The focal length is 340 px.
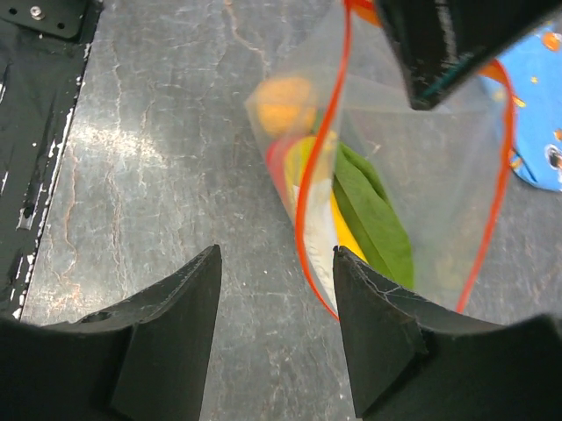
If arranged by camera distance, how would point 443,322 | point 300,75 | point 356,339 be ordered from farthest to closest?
point 300,75 → point 356,339 → point 443,322

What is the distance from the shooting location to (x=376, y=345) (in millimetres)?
83

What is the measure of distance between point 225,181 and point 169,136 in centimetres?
7.3

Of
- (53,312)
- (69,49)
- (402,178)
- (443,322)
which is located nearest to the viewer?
(443,322)

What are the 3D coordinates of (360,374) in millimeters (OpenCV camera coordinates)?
(23, 47, 98)

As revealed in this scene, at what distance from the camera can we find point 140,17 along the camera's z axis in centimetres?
35.5

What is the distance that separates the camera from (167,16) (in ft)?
1.19

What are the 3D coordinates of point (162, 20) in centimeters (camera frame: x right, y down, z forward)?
(-12.5, -20.3, 36.1)

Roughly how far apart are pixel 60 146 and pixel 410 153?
1.276 ft

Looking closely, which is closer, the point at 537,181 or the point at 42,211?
the point at 42,211

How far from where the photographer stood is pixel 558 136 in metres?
0.49

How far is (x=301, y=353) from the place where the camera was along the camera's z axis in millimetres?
373

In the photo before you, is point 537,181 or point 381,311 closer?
point 381,311

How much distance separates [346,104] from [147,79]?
22.4 cm

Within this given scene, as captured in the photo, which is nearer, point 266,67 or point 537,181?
point 266,67

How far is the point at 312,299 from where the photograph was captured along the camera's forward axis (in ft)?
1.25

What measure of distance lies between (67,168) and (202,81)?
16.2 cm

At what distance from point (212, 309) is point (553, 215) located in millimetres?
552

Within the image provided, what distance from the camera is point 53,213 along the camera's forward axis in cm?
32.0

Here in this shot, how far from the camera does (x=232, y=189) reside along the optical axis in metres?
0.37

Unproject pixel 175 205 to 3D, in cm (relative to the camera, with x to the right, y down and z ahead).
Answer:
(-10.8, -0.6, 35.0)

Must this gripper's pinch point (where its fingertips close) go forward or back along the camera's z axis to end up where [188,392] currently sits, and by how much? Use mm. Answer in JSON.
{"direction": "back", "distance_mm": 59}

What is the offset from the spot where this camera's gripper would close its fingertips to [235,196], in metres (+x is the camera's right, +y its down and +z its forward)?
(-0.046, -0.034, 0.218)

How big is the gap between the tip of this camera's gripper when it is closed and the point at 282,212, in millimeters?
231

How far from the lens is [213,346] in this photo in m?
0.35

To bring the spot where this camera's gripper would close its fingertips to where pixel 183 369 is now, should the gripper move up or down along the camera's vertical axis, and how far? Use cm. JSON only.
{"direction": "down", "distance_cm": 2.3}

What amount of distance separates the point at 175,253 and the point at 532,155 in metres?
0.48
